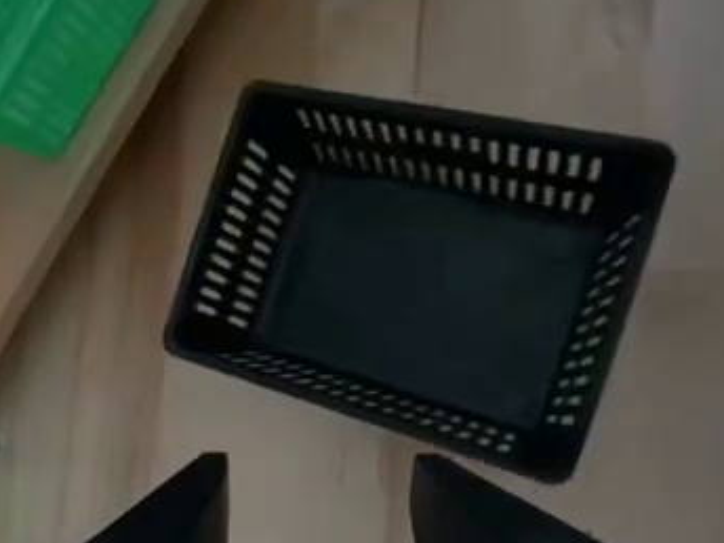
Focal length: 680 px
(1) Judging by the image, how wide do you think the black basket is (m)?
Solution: Edge to edge, the black basket spans 0.155 m.
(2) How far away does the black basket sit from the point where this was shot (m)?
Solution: Measured from the camera, the black basket is 0.290 m away.
